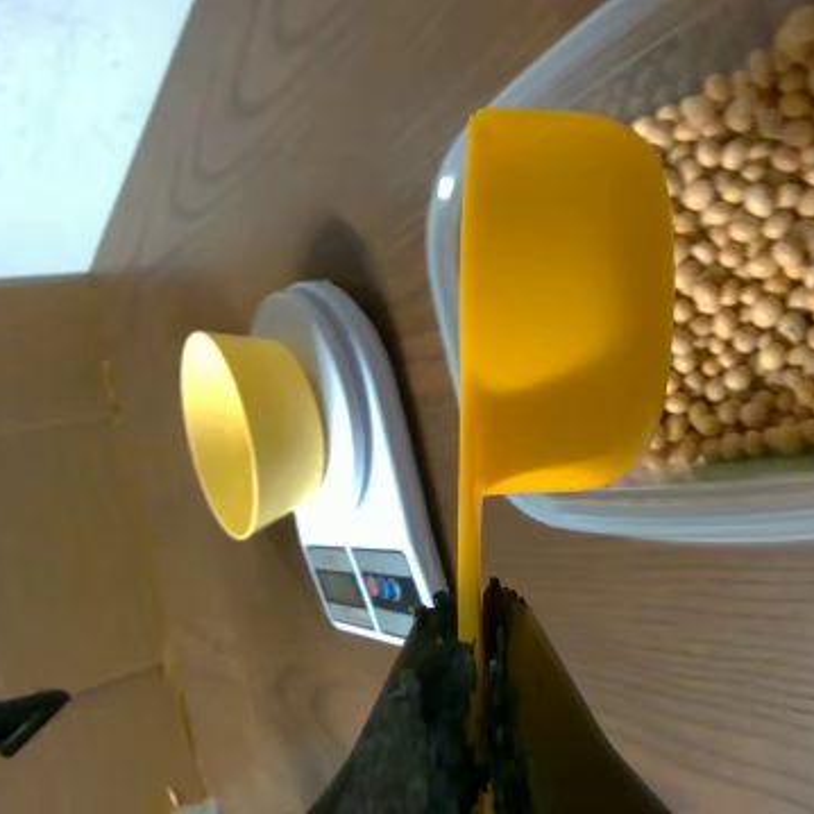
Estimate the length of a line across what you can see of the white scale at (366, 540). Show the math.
Real span ~ 21.7 cm
Edge pixels: (302, 285), (393, 643)
Span in the image = sqrt((393 - 302)**2 + (643 - 285)**2) = 369 px
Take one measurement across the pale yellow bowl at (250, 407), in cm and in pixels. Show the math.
Real span ~ 10.1 cm
Edge pixels: (235, 335), (272, 520)
Span in the image = sqrt((272 - 235)**2 + (520 - 335)**2) = 189 px
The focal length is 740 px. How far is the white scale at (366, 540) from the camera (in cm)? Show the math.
Distance from the camera = focal length * real span / span in the image = 740 * 21.7 / 369 = 43.5 cm
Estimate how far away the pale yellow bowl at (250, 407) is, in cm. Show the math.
Distance from the camera = focal length * real span / span in the image = 740 * 10.1 / 189 = 39.5 cm
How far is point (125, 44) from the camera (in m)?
0.592
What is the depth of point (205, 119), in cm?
58.3
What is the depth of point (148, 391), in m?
0.923
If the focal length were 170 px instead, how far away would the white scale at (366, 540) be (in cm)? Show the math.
Distance from the camera = focal length * real span / span in the image = 170 * 21.7 / 369 = 10.0 cm
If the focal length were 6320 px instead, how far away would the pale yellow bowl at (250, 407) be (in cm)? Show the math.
Distance from the camera = focal length * real span / span in the image = 6320 * 10.1 / 189 = 337.7 cm
